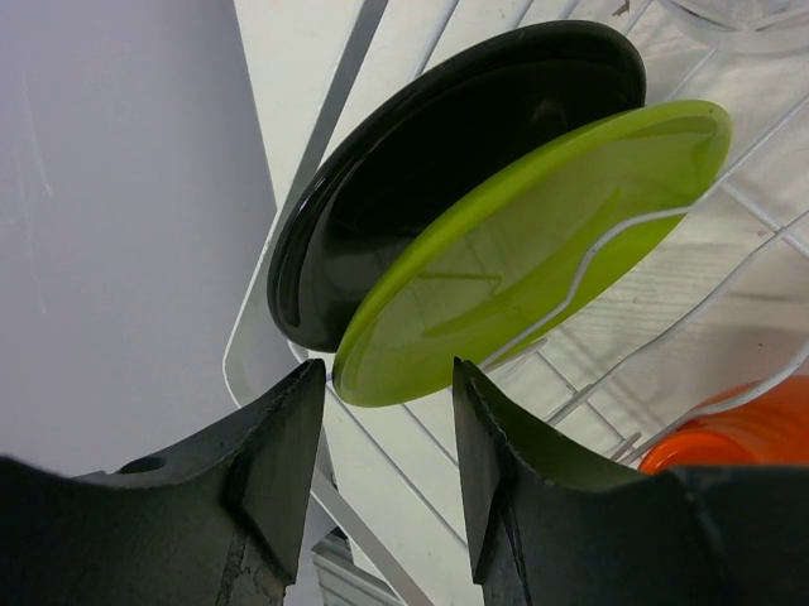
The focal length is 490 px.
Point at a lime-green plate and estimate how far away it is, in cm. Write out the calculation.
Position in the image: (493, 265)
Edge pixels: (334, 384), (709, 103)
Size in the image = sqrt((709 - 334)^2 + (384 - 103)^2) = 469 px
True size: about 12.8 cm
Depth = focal length * true size / size in the image = 490 * 12.8 / 469 = 13.4 cm
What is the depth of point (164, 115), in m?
0.322
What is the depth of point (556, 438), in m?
0.086
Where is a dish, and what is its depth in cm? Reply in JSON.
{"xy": [765, 429], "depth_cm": 13.7}
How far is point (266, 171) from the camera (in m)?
0.379
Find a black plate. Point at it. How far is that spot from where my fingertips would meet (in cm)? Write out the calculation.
Where the fingertips would meet: pixel (385, 388), depth: about 14.8 cm
Black plate: pixel (535, 82), depth: about 13.3 cm
Forward = object depth - fingertip depth = 13.3 - 14.8 = -1.5 cm
Right of the fingertips: about 4.1 cm
Down from the fingertips: about -8.5 cm
Straight-line distance = sqrt(forward^2 + right^2 + down^2) = sqrt((-1.5)^2 + 4.1^2 + (-8.5)^2) = 9.6 cm
